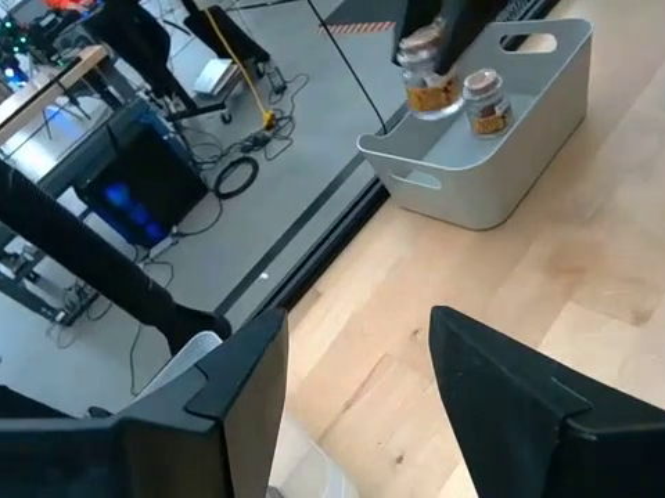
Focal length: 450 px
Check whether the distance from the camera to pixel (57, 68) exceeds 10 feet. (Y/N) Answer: N.
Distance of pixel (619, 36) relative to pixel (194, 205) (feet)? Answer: Approximately 7.4 feet.
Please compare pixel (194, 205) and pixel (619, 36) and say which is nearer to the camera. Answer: Pixel (619, 36).
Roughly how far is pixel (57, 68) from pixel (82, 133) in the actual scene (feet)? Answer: Approximately 1.1 feet.
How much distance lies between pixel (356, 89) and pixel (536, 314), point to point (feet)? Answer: Approximately 7.5 feet.
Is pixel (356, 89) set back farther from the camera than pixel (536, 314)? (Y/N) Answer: Y.
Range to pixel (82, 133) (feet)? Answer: Approximately 7.8 feet.
